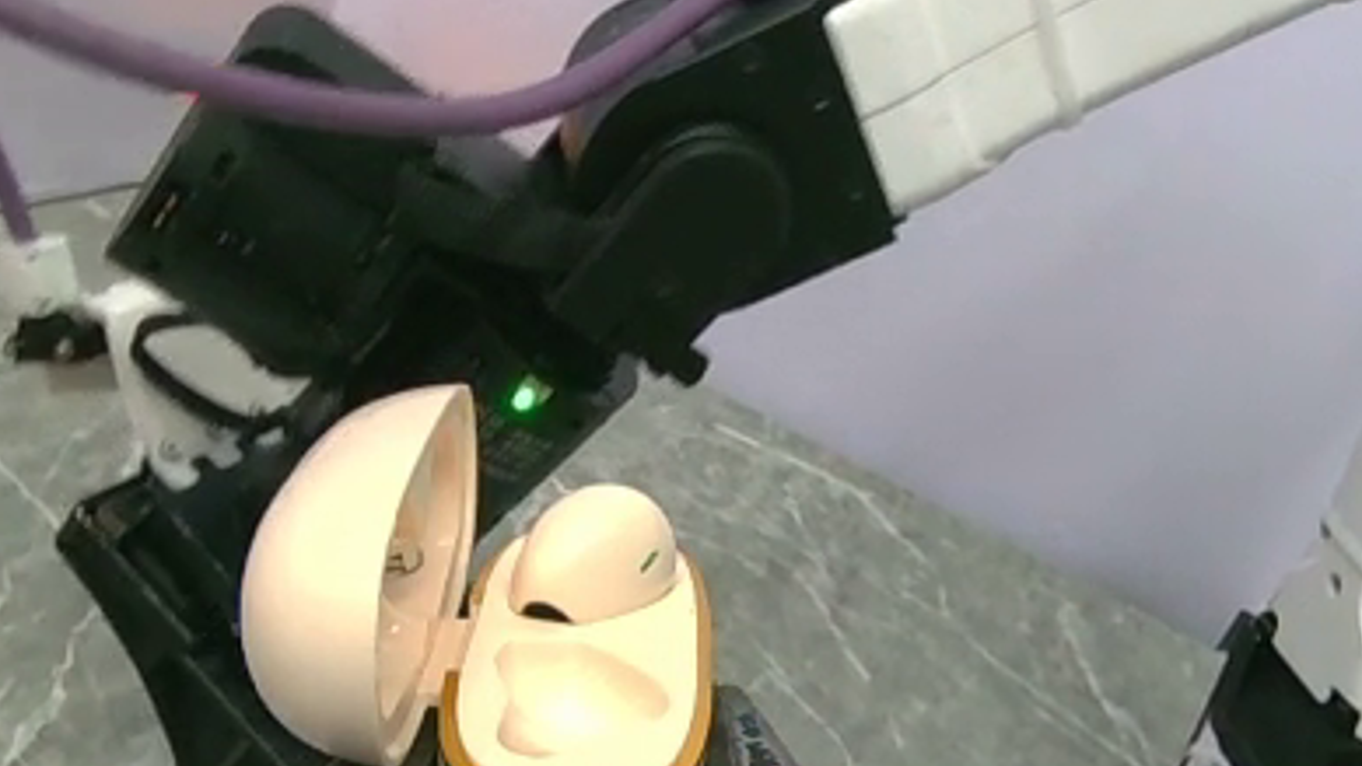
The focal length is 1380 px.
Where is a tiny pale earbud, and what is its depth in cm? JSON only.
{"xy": [596, 557], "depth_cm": 13.0}
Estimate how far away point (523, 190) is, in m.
0.297
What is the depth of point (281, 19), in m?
0.295
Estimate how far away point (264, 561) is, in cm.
10.9
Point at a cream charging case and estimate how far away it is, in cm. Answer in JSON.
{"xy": [572, 729], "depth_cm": 11.3}
